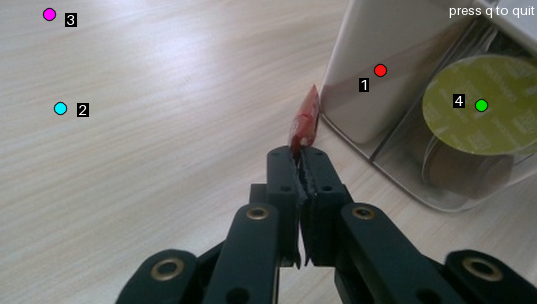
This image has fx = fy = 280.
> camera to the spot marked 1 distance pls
Approximately 16.7 centimetres.
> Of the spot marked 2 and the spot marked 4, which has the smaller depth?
The spot marked 4.
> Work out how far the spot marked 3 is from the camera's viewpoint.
Approximately 26.7 centimetres.
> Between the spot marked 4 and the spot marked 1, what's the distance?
Approximately 5.6 centimetres.
